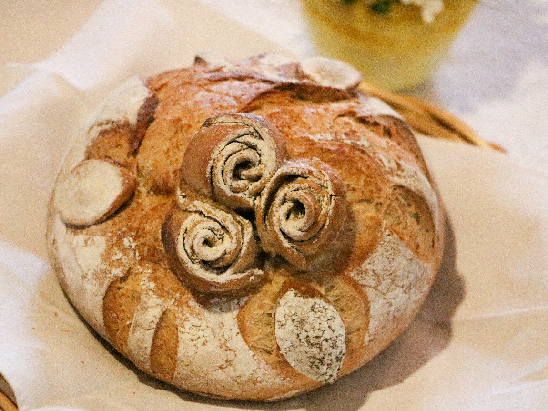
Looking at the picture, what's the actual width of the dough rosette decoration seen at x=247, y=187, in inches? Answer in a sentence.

The real-world width of the dough rosette decoration seen at x=247, y=187 is close to 4.1 inches.

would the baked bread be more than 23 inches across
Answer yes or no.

No.

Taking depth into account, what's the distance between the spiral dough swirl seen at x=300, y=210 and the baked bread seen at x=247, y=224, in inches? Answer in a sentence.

The distance of the spiral dough swirl seen at x=300, y=210 from the baked bread seen at x=247, y=224 is about 1.4 inches.

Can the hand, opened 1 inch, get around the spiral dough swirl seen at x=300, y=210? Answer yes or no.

No.

